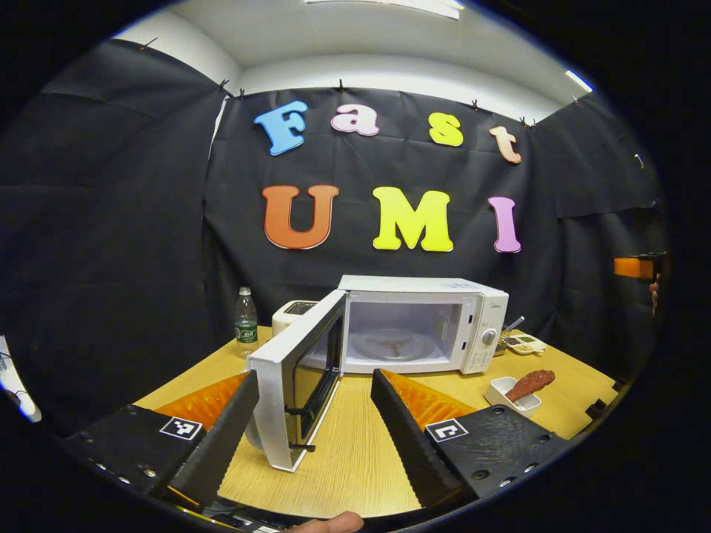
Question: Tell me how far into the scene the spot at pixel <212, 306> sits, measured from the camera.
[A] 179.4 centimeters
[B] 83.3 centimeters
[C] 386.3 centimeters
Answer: [B] 83.3 centimeters

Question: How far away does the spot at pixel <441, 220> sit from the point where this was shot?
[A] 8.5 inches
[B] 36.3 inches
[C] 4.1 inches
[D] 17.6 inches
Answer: [B] 36.3 inches

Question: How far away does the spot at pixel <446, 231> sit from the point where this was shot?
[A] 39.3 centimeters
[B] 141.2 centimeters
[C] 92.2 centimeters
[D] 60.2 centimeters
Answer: [C] 92.2 centimeters

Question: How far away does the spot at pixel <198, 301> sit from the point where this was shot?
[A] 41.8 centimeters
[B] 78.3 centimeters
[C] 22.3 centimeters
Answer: [B] 78.3 centimeters

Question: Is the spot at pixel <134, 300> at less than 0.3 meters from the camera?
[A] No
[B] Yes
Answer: [A] No

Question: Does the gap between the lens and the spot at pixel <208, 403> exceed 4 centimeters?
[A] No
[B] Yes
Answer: [B] Yes

